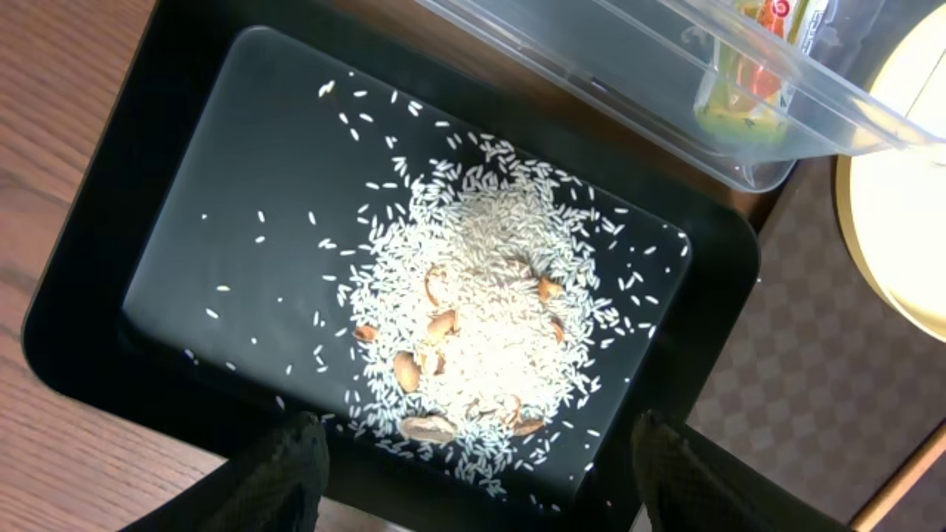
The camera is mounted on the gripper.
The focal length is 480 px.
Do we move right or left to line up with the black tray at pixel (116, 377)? left
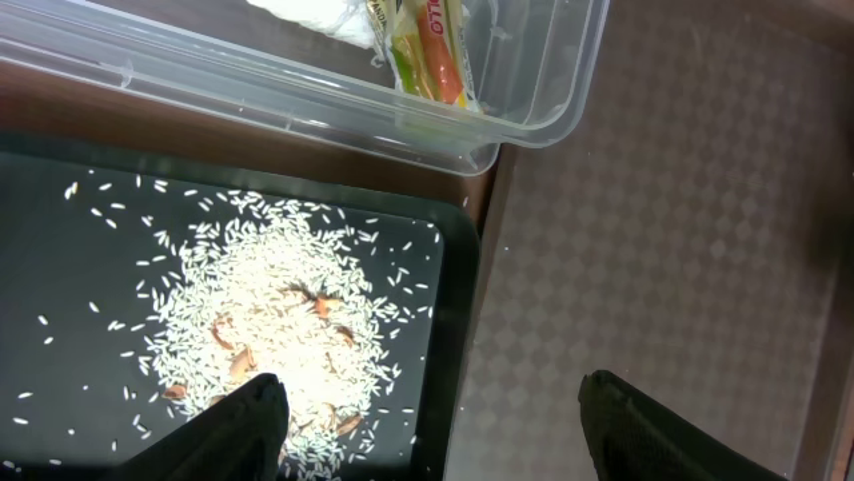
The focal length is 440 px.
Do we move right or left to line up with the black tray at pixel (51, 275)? left
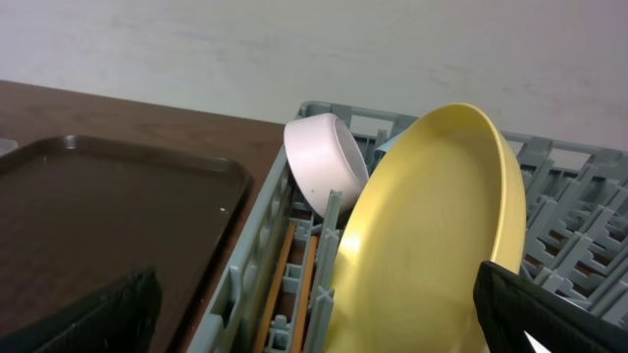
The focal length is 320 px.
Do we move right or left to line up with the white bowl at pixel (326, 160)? right
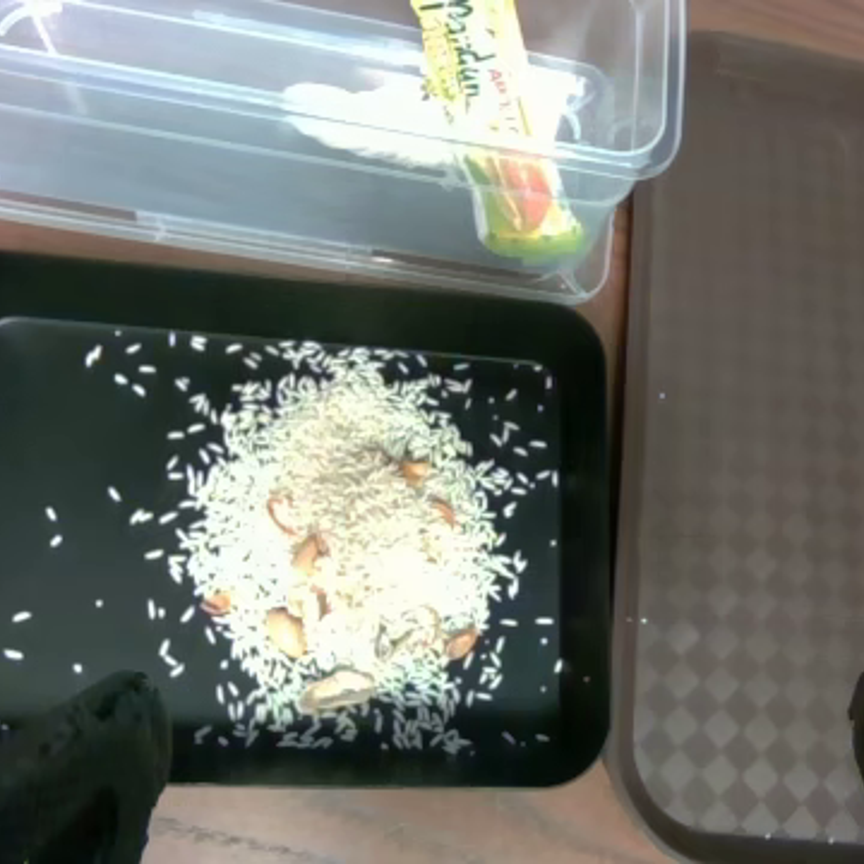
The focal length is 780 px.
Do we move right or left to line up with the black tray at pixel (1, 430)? left
